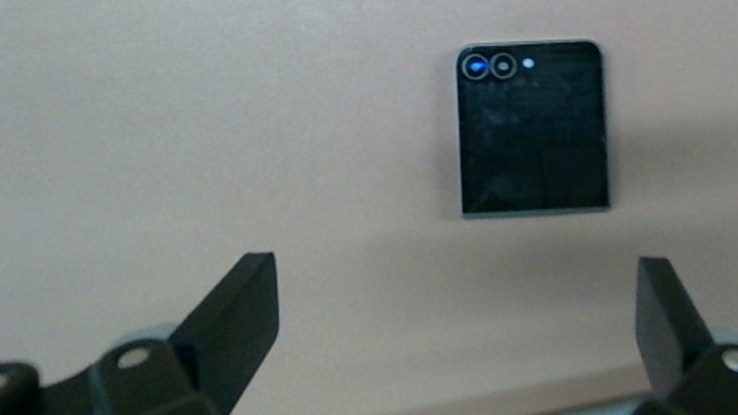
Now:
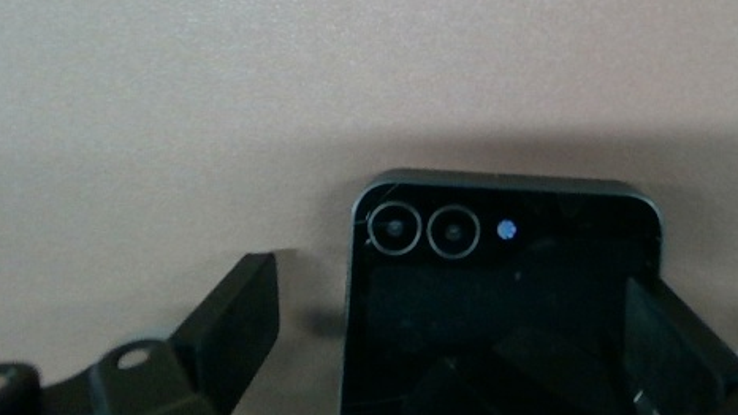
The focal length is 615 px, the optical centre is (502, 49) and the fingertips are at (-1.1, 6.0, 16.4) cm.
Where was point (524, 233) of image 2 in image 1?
[537, 64]
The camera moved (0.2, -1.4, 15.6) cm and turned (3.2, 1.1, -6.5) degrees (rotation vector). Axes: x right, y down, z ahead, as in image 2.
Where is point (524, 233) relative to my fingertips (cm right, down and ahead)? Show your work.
Same point in image 1: (537, 64)
Lens distortion: small
Without the rotation = (537, 64) rotated by (-3.2, -1.1, 6.5) degrees = (521, 102)
Shift in y = 102 − 233 = -131 px
Pixels from centre = 102 − 49 = 53 px
Depth = (focal length × move down − pixels from centre × move ahead) / shift = (615 × (-1.4) − 53 × 15.6) / (-131) = (-861 − 826.8) / (-131) = -1687.8 / (-131) = 12.9 cm
Right of the camera = (x − centre x) × depth / focal length = (524 − 502) × 12.9 / 615 = 0.5 cm
Down from the camera = (y − centre y) × depth / focal length = (233 − 49) × 12.9 / 615 = 3.9 cm
Offset = (right, down, depth) − fingertips = (0.5, 3.9, 12.9) − (-1.1, 6.0, 16.4) = (1.6, -2.1, -3.5) cm
Between the fingers? no
